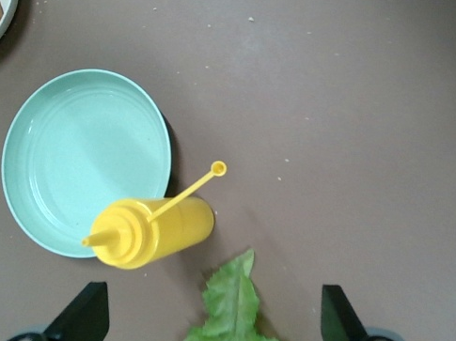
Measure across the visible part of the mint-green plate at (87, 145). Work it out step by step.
Actual size ≈ 19.7 cm
Edges: (15, 218), (150, 98)
Apparent size = √((150 - 15)² + (218 - 98)²) = 181 px
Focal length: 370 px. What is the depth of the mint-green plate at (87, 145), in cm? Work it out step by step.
Depth = focal length × actual size / apparent size = 370 × 19.7 / 181 = 40.3 cm
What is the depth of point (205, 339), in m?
0.354
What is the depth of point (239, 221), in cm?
36.9
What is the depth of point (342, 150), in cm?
35.6
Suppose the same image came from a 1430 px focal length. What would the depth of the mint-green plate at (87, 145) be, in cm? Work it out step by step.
Depth = focal length × actual size / apparent size = 1430 × 19.7 / 181 = 155.6 cm
